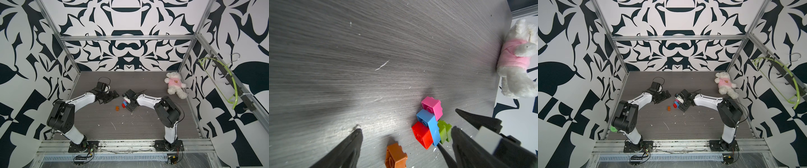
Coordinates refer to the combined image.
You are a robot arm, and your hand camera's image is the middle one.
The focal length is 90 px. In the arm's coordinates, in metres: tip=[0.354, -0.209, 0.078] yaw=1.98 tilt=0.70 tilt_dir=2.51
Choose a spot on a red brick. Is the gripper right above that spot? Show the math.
Red brick: at (421, 135)
Going straight down, the gripper lands at: (382, 112)
Error right in the picture ≈ 0.056 m
Error up in the picture ≈ -0.043 m
Picture right, in the arm's axes = (cos(yaw), sin(yaw)) = (cos(1.98), sin(1.98)) = (-0.398, 0.917)
Picture up, in the arm's axes = (-sin(yaw), cos(yaw)) = (-0.917, -0.398)
Move = error right × picture right + error up × picture up = 0.056 × (-0.398, 0.917) + (-0.043) × (-0.917, -0.398) = (0.017, 0.068) m
New position = tip + move = (0.354, -0.209) + (0.017, 0.068) = (0.371, -0.141) m
Length of the move = √(0.017² + 0.068²) = 0.070 m
Lined up (within 0.02 m)? 0.070 ≥ 0.02, so no
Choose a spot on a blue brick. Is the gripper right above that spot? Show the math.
Blue brick: at (430, 126)
Going straight down, the gripper lands at: (382, 112)
Error right in the picture ≈ 0.072 m
Error up in the picture ≈ -0.031 m
Picture right, in the arm's axes = (cos(yaw), sin(yaw)) = (cos(1.98), sin(1.98)) = (-0.398, 0.917)
Picture up, in the arm's axes = (-sin(yaw), cos(yaw)) = (-0.917, -0.398)
Move = error right × picture right + error up × picture up = 0.072 × (-0.398, 0.917) + (-0.031) × (-0.917, -0.398) = (0.000, 0.078) m
New position = tip + move = (0.354, -0.209) + (0.000, 0.078) = (0.354, -0.131) m
Length of the move = √(0.000² + 0.078²) = 0.078 m
Lined up (within 0.02 m)? 0.078 ≥ 0.02, so no
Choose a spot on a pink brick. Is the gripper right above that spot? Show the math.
Pink brick: at (432, 105)
Going straight down, the gripper lands at: (382, 112)
Error right in the picture ≈ 0.080 m
Error up in the picture ≈ 0.001 m
Picture right, in the arm's axes = (cos(yaw), sin(yaw)) = (cos(1.98), sin(1.98)) = (-0.398, 0.917)
Picture up, in the arm's axes = (-sin(yaw), cos(yaw)) = (-0.917, -0.398)
Move = error right × picture right + error up × picture up = 0.080 × (-0.398, 0.917) + 0.001 × (-0.917, -0.398) = (-0.033, 0.073) m
New position = tip + move = (0.354, -0.209) + (-0.033, 0.073) = (0.321, -0.136) m
Length of the move = √((-0.033)² + 0.073²) = 0.080 m
Lined up (within 0.02 m)? 0.080 ≥ 0.02, so no
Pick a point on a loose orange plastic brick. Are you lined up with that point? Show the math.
Loose orange plastic brick: at (395, 155)
Going straight down, the gripper lands at: (382, 112)
Error right in the picture ≈ 0.009 m
Error up in the picture ≈ -0.059 m
Picture right, in the arm's axes = (cos(yaw), sin(yaw)) = (cos(1.98), sin(1.98)) = (-0.398, 0.917)
Picture up, in the arm's axes = (-sin(yaw), cos(yaw)) = (-0.917, -0.398)
Move = error right × picture right + error up × picture up = 0.009 × (-0.398, 0.917) + (-0.059) × (-0.917, -0.398) = (0.051, 0.032) m
New position = tip + move = (0.354, -0.209) + (0.051, 0.032) = (0.405, -0.177) m
Length of the move = √(0.051² + 0.032²) = 0.060 m
Lined up (within 0.02 m)? 0.060 ≥ 0.02, so no
